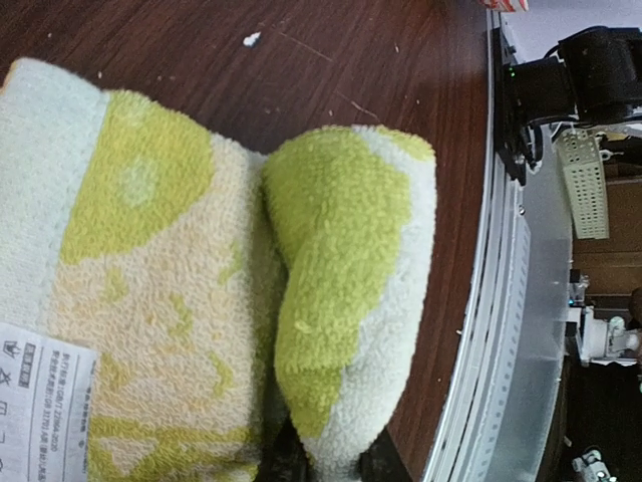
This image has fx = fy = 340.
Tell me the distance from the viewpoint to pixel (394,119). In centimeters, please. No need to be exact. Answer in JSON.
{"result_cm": 15}
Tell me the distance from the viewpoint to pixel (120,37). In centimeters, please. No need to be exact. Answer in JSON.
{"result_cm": 7}
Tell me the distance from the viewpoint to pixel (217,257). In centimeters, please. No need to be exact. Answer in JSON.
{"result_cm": 7}
